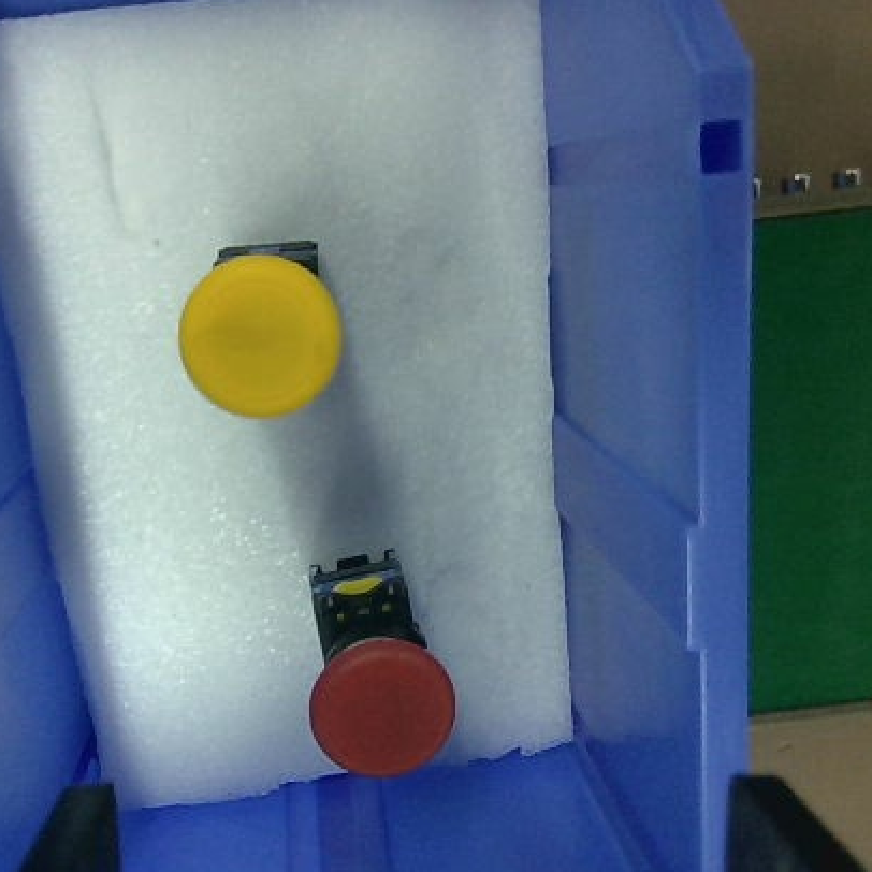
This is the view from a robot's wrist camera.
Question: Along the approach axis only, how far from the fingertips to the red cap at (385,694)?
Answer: That'd be 95 millimetres.

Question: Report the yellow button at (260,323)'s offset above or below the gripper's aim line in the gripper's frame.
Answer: Move 78 millimetres up.

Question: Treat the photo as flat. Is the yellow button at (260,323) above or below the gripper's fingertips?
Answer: The yellow button at (260,323) appears above the gripper's fingertips in the photo.

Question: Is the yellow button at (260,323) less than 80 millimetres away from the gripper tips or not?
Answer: No.

